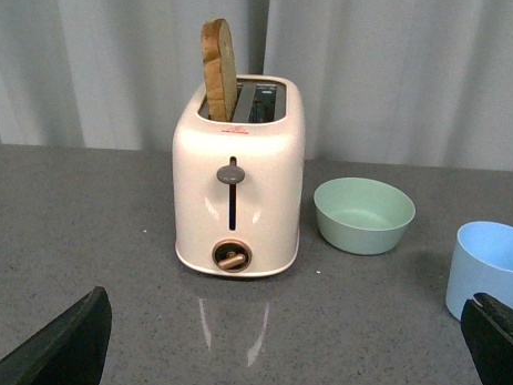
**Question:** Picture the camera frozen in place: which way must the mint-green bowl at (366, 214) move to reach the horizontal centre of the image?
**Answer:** left

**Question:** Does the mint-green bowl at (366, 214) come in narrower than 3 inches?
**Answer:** no

